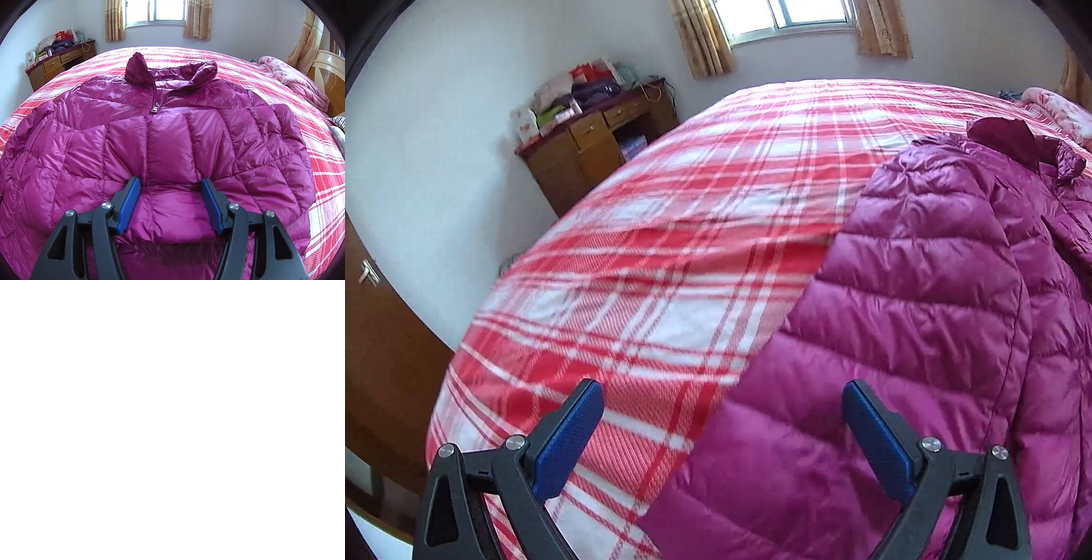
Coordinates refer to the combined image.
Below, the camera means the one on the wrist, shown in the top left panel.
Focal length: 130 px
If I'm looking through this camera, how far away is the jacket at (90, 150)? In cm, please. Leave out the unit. 12.4
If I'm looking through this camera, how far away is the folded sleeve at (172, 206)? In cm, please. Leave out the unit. 9.9
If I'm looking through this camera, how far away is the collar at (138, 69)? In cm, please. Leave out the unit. 21.4
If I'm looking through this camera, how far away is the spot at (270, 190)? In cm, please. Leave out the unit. 9.2
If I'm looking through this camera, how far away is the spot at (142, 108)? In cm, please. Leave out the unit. 19.7
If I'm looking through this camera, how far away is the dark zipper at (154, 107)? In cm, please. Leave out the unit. 20.5
